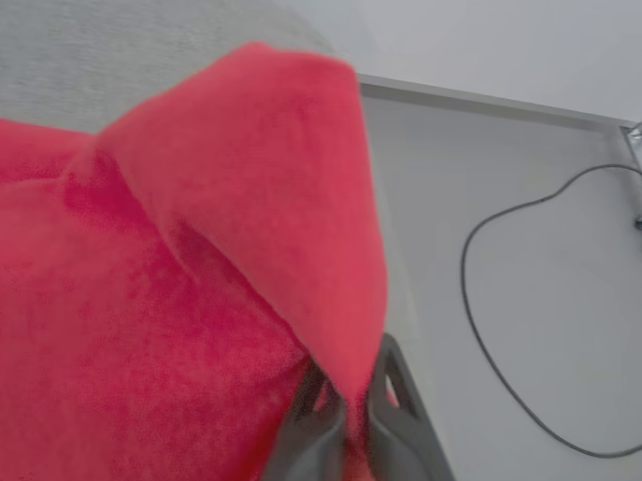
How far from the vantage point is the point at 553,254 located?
0.568m

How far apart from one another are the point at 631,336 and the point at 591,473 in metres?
0.184

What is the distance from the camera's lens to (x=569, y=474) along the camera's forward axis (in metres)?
0.453

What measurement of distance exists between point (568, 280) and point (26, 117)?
56.4 centimetres

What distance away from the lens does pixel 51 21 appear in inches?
11.06

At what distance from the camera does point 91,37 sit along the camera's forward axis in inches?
11.23

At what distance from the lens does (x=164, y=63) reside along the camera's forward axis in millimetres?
282

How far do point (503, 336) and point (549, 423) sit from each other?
0.337 feet

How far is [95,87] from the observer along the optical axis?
267 mm

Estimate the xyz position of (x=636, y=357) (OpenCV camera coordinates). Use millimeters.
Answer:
(389, 144, 536)

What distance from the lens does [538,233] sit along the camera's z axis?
593 mm

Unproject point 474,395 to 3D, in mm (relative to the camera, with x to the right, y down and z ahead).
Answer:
(166, 169, 485)

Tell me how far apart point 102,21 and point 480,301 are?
449mm

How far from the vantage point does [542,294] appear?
1.755 ft

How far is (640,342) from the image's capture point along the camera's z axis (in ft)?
1.797

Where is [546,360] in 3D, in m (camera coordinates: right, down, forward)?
(0.253, 0.136, 0.498)

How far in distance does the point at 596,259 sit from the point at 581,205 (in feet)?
0.285
